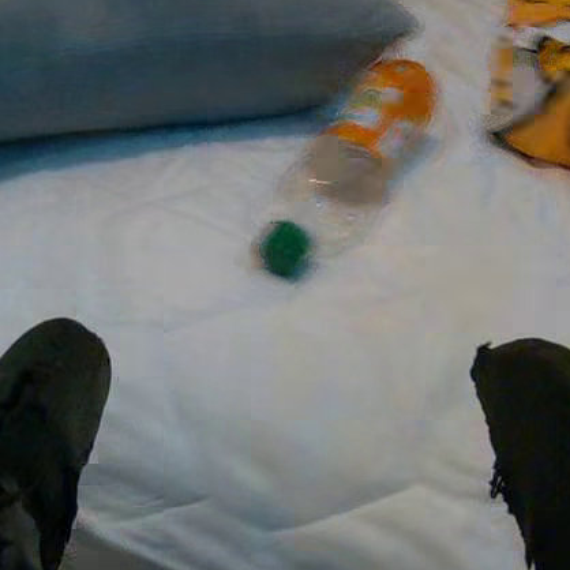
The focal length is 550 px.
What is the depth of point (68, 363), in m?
0.088
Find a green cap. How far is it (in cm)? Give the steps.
Location: (287, 246)
Edges: (273, 275), (298, 225)
Size in pixels = √((298 - 273)² + (275 - 225)²) = 56 px
True size ≈ 3.2 cm
Distance = focal length · true size / size in pixels = 550 · 3.2 / 56 = 31.4 cm
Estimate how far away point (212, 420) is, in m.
0.287
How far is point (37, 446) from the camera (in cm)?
7.3
